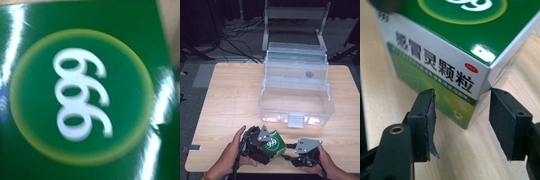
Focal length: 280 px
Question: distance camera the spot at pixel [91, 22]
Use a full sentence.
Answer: The spot at pixel [91, 22] has a depth from the camera of 114 mm.

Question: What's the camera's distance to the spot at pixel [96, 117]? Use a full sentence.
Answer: The estimated depth of the spot at pixel [96, 117] from the camera is 101 mm.

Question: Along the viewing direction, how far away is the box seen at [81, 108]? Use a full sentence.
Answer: Along the camera's viewing axis, the box seen at [81, 108] is 101 mm out.

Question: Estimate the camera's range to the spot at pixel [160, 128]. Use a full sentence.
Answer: The spot at pixel [160, 128] sits 102 mm from the camera.

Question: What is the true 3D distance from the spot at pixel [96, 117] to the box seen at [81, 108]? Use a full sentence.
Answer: In the real scene, the spot at pixel [96, 117] and the box seen at [81, 108] are separated by 6 mm, point to point.

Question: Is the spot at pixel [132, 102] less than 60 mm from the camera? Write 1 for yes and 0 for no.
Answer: 0

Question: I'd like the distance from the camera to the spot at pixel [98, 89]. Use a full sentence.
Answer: In camera coordinates, the spot at pixel [98, 89] has a depth of 104 mm.

